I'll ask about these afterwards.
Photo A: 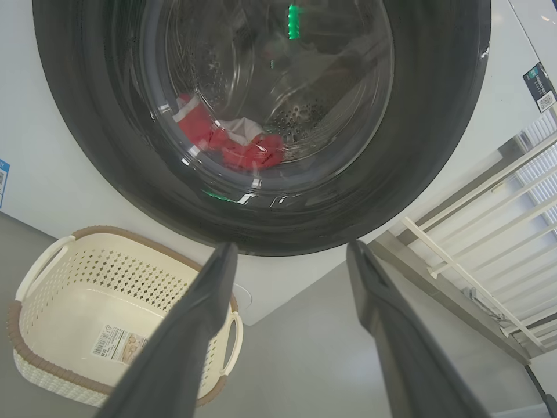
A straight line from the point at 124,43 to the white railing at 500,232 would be 1802 millimetres long.
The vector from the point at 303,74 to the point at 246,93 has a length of 92 millimetres.
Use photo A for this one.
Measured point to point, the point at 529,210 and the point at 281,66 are 1629 millimetres apart.
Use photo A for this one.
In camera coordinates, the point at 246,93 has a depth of 421 millimetres.
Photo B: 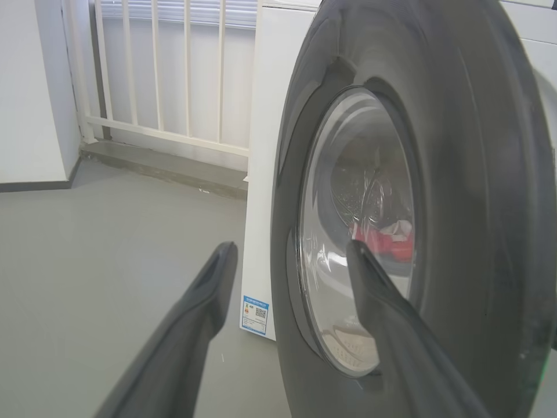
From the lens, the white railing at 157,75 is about 1288 millimetres away.
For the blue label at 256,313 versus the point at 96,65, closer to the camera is the blue label at 256,313.
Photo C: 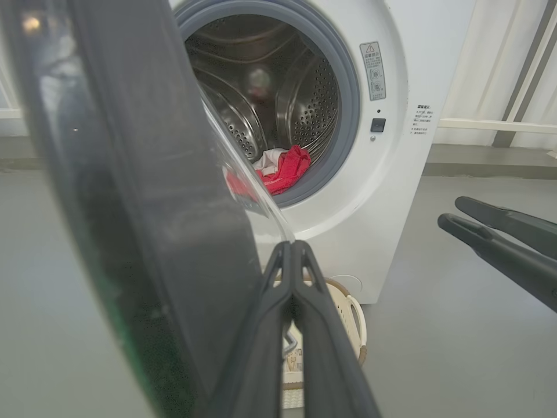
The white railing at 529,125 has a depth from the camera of 1256 millimetres.
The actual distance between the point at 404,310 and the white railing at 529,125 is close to 1253 millimetres.
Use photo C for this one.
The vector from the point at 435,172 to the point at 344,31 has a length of 1090 millimetres.
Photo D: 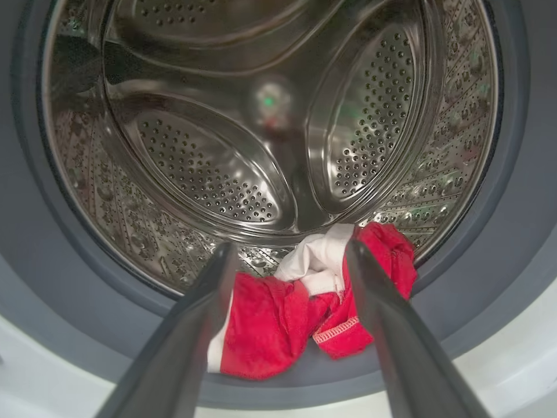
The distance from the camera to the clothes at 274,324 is 234 millimetres.
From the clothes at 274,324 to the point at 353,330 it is 64 millimetres.
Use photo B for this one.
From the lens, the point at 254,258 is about 609 millimetres away.
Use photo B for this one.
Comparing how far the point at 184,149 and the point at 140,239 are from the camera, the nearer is the point at 140,239.
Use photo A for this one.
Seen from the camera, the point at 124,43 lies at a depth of 302 millimetres.
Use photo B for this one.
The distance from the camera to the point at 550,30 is 310 millimetres.
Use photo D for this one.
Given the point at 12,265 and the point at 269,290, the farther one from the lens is the point at 269,290.
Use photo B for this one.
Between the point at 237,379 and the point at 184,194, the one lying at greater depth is the point at 184,194.
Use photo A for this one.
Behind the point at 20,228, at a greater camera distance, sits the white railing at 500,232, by 953 millimetres.
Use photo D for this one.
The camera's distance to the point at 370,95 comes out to 372 millimetres.
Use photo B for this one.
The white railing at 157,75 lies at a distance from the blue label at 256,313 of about 1170 millimetres.
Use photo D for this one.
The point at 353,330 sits 214 millimetres from the camera.
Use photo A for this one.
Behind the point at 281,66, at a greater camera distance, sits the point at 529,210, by 974 millimetres.
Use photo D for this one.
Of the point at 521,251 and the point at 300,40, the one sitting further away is the point at 300,40.
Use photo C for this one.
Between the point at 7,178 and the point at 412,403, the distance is 1657 millimetres.
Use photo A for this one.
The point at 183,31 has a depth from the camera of 363 millimetres.
